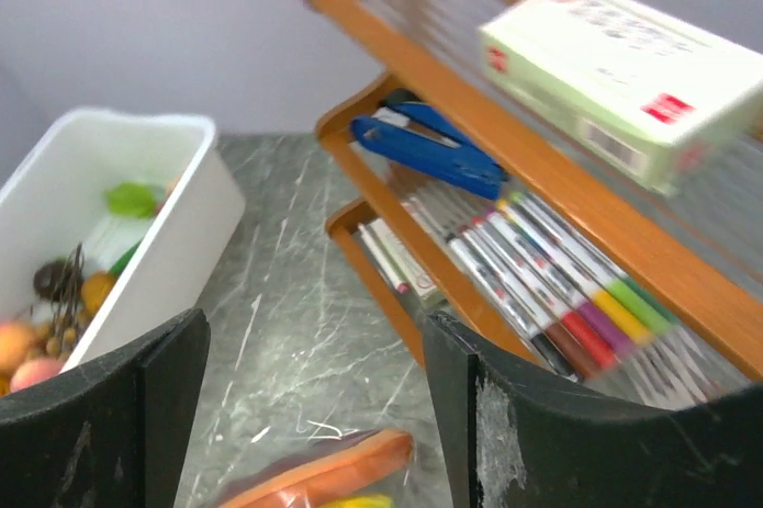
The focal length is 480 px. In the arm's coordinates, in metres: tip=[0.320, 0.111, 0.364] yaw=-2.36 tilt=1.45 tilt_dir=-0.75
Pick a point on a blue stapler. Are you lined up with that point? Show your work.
Blue stapler: pixel (451, 159)
Spot straight below the gripper: (453, 484)
Error right in the picture ≈ 0.049 m
Error up in the picture ≈ 0.222 m
Picture right, in the arm's axes = (cos(yaw), sin(yaw)) = (cos(-2.36), sin(-2.36)) = (-0.710, -0.704)
Picture up, in the arm's axes = (-sin(yaw), cos(yaw)) = (0.704, -0.710)
Move = error right × picture right + error up × picture up = 0.049 × (-0.710, -0.704) + 0.222 × (0.704, -0.710) = (0.121, -0.192) m
New position = tip + move = (0.320, 0.111) + (0.121, -0.192) = (0.441, -0.081) m
Length of the move = √(0.121² + (-0.192)²) = 0.227 m
Lined up (within 0.02 m)? 0.227 ≥ 0.02, so no
